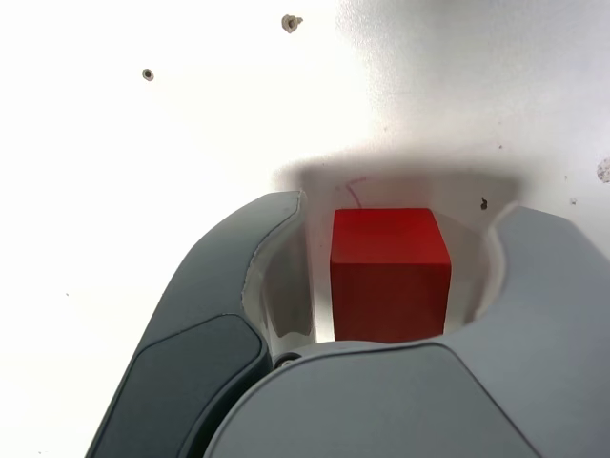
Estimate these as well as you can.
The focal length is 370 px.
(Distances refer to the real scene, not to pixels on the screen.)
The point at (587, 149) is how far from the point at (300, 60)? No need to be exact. Just about 0.11 metres.
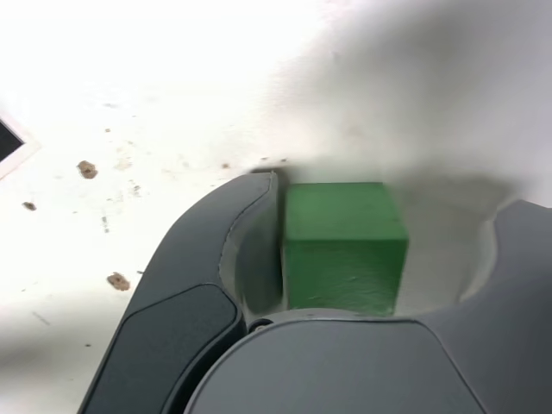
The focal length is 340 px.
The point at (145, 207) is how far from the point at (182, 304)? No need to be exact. Just about 0.09 metres.
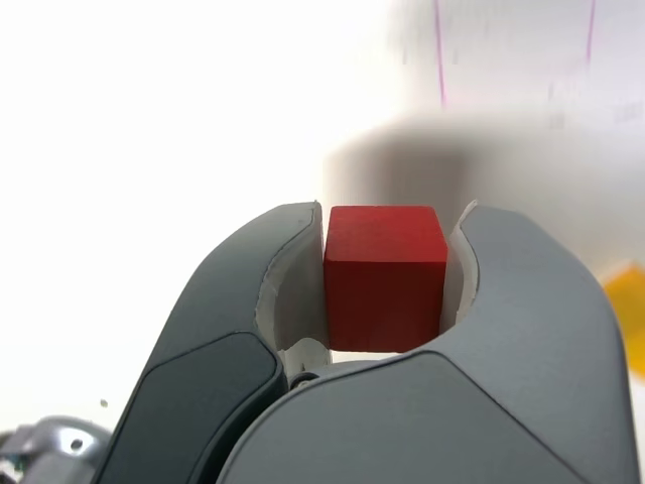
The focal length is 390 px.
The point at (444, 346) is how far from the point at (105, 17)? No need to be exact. Just about 0.22 metres.
